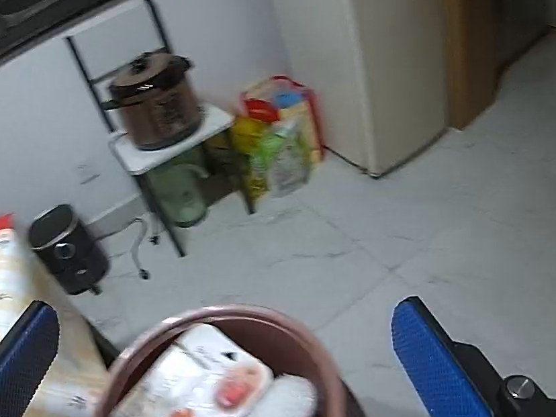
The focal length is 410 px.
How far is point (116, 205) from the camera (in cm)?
178.8
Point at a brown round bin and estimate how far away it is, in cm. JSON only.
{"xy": [274, 338], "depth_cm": 42.5}
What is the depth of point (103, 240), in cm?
177.8
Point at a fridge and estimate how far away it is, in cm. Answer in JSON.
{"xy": [364, 23], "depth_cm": 117.7}
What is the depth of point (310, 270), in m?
1.319
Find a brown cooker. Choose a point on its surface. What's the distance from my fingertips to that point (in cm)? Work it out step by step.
Where the fingertips would meet: at (226, 297), depth ≈ 12.9 cm
Brown cooker: at (151, 93), depth ≈ 121.4 cm
Ahead = object depth − fingertip depth = 121.4 − 12.9 = 108.5 cm
Right of the fingertips ≈ -21.6 cm
Down from the fingertips ≈ -30.8 cm
Total distance = √(ahead² + right² + down²) = √(108.5² + (-21.6)² + (-30.8)²) = 114.8 cm
